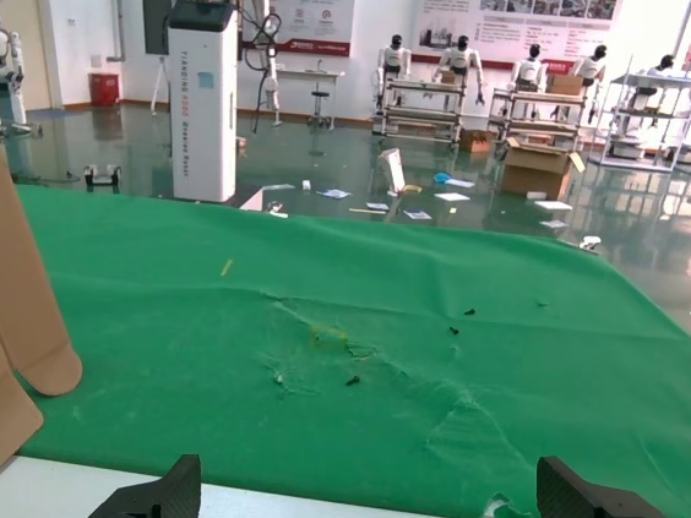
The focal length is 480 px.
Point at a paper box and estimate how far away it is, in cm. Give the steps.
Location: (473, 141)
Edges: (459, 140), (494, 142)
Apparent size = √((494 − 459)² + (142 − 140)²) = 35 px
Actual size ≈ 43.3 cm
Distance = focal length × actual size / apparent size = 480 × 43.3 / 35 = 593.8 cm
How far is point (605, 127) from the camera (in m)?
5.604
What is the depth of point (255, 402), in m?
0.380
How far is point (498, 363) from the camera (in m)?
0.458
